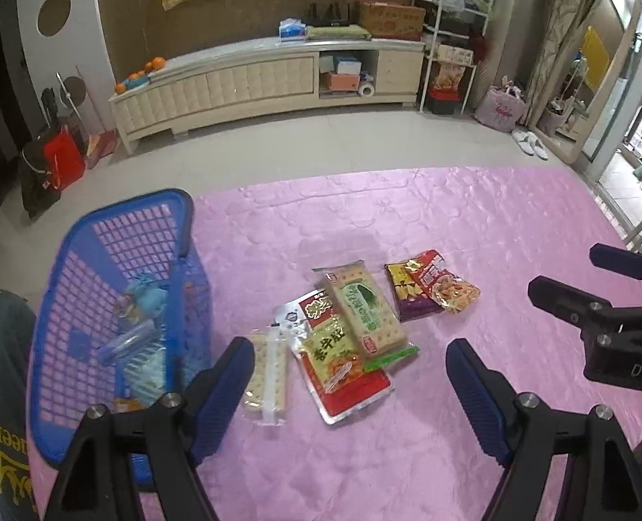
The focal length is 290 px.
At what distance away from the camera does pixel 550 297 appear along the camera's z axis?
0.110 m

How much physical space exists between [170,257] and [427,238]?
32.6 centimetres

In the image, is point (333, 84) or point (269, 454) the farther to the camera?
point (333, 84)

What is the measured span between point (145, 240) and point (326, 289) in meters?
0.214

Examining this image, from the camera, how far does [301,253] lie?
36.0 cm

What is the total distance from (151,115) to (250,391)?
1524 mm

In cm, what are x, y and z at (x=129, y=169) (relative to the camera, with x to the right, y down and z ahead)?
(-102.0, -47.3, 123.9)

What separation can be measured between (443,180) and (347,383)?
35.8cm

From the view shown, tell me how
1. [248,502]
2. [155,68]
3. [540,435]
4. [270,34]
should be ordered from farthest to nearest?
[270,34]
[155,68]
[248,502]
[540,435]

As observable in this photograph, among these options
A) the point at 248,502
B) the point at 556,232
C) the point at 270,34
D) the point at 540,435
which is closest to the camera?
the point at 540,435

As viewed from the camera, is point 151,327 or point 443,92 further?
point 443,92

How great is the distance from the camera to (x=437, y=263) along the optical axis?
332 millimetres

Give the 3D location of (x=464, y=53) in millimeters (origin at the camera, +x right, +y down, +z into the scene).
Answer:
(725, -1102, 1110)

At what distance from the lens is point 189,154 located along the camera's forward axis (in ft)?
4.111

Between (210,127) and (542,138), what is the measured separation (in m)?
2.002

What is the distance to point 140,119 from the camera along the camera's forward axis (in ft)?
3.891

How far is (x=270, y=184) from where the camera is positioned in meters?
0.438

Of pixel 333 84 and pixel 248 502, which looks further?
pixel 333 84

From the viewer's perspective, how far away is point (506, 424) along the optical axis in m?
0.057

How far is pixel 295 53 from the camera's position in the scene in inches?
44.16

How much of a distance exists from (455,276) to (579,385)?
0.753 ft

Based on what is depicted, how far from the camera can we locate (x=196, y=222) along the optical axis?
0.398 m

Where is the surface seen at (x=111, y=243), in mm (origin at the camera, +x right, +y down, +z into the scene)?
(-247, -19, 277)
